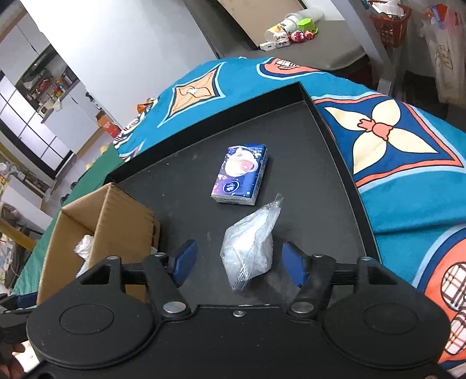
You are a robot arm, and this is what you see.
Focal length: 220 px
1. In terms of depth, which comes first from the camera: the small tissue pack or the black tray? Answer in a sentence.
When the small tissue pack and the black tray are compared by distance to the camera, the closer is the black tray.
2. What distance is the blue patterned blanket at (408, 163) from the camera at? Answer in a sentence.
From the viewpoint of this photo, the blue patterned blanket is 17.1 cm away.
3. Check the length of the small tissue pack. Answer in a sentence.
The object referred to as the small tissue pack is roughly 7.0 cm long.
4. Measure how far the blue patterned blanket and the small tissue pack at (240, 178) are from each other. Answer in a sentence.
Between the blue patterned blanket and the small tissue pack, the distance is 17.9 cm.
